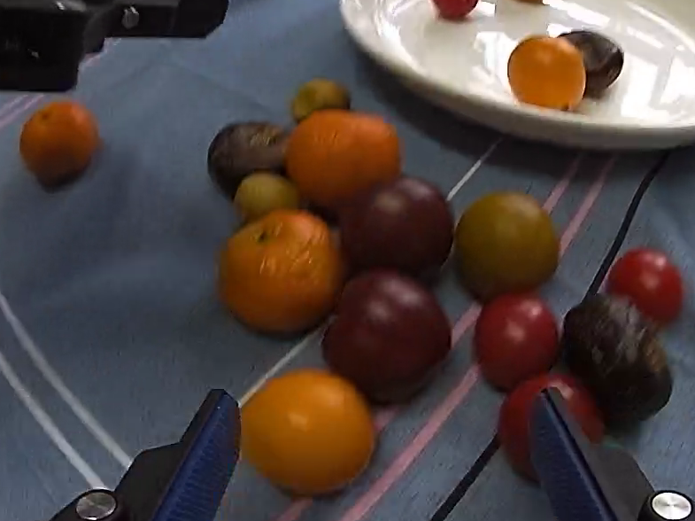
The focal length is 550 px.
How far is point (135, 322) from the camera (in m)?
0.190
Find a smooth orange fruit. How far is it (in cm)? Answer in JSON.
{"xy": [306, 429], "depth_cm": 13.8}
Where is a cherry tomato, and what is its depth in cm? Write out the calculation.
Position in the image: (518, 333)
Edges: (476, 356), (555, 319)
Size in the image = √((555 − 476)² + (356 − 319)²) = 87 px
Real size ≈ 2.8 cm
Depth = focal length × real size / size in the image = 550 × 2.8 / 87 = 17.7 cm
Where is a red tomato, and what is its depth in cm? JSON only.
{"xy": [646, 276], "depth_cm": 17.4}
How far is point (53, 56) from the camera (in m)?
0.091
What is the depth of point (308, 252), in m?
0.176
